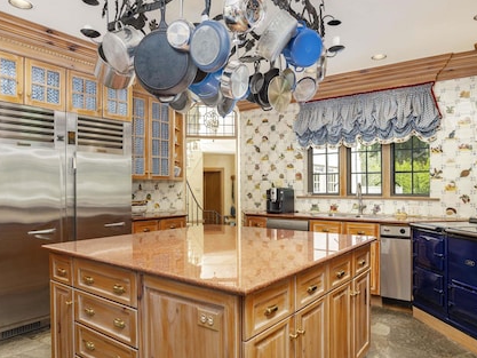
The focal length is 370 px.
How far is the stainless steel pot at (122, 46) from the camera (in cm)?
201.6
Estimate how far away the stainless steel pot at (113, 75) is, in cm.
230.1
